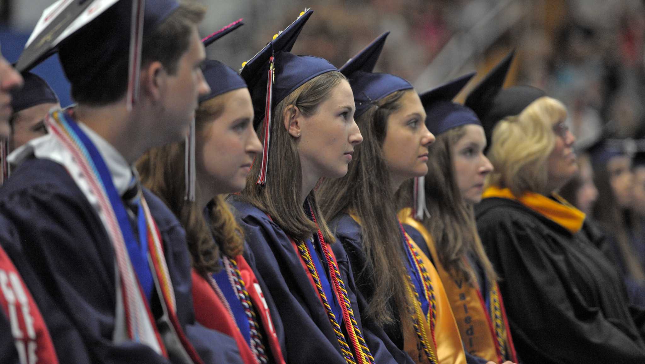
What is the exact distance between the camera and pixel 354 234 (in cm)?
609

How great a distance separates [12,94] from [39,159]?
1806 millimetres

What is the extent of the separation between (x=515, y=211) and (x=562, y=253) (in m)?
0.35

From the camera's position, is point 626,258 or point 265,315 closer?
point 265,315

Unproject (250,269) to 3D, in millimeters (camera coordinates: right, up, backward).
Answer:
(-211, -258, -4609)

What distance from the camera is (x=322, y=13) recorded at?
16781 millimetres

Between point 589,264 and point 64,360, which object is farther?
point 589,264

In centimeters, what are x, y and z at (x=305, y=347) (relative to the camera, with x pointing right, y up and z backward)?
(-5, -51, -482)

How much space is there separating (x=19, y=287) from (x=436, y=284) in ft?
12.3

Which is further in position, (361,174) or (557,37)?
(557,37)

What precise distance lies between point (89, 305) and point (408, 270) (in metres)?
3.36

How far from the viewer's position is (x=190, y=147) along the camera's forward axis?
13.4 feet

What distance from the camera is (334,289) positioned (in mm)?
5359

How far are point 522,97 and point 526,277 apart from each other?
1.26 meters

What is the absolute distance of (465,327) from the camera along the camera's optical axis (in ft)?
23.1

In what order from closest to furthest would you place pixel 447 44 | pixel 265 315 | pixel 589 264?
pixel 265 315 < pixel 589 264 < pixel 447 44

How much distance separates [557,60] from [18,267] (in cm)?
1949

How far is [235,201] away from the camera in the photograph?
5.34m

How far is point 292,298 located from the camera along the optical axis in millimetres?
4832

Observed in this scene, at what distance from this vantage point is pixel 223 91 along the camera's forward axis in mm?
4320

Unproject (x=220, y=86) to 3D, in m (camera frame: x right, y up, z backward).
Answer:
(-0.28, 0.26, -4.34)

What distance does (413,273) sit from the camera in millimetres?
6473

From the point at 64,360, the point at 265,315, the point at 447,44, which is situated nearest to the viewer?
the point at 64,360
